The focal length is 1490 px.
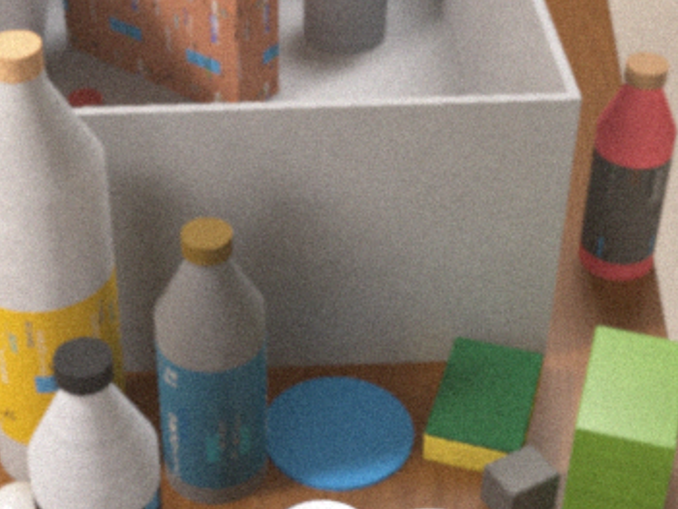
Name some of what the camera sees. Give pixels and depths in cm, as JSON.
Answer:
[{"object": "coaster", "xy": [338, 434], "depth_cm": 100.5}, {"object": "sponge", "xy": [483, 403], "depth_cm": 99.7}, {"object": "box", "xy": [624, 438], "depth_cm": 89.1}]

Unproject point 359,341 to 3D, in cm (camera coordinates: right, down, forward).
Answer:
(1.4, 6.1, 105.2)

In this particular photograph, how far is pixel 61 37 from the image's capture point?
4.603 feet

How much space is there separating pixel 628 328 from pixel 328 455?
0.846 feet

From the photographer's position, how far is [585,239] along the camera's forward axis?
1143mm

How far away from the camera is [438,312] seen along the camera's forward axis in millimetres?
1041

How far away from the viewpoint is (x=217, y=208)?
96.8 centimetres

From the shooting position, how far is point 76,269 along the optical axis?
0.860 meters

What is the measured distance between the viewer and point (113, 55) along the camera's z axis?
1356 mm

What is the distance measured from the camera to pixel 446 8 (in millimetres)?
1424

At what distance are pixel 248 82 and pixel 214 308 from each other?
454mm

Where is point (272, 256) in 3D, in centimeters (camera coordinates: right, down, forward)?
(-4.5, 0.1, 99.7)

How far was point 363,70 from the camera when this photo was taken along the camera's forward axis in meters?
1.366
